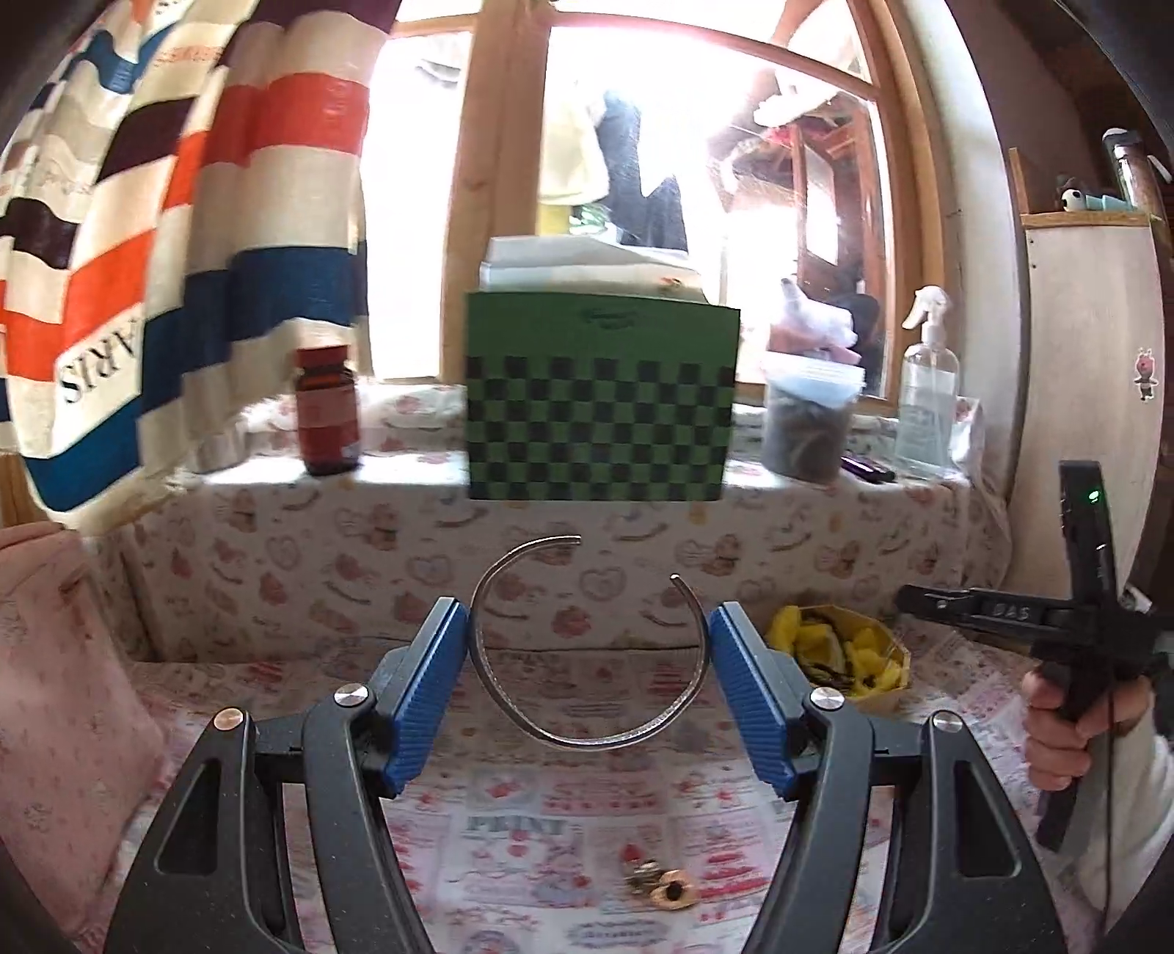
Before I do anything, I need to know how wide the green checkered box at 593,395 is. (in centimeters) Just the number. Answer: 16.5
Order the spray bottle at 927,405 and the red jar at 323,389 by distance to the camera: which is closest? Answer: red jar
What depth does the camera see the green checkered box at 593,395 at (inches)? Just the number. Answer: 10.5
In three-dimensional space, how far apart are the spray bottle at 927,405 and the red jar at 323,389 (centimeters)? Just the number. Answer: 56.7
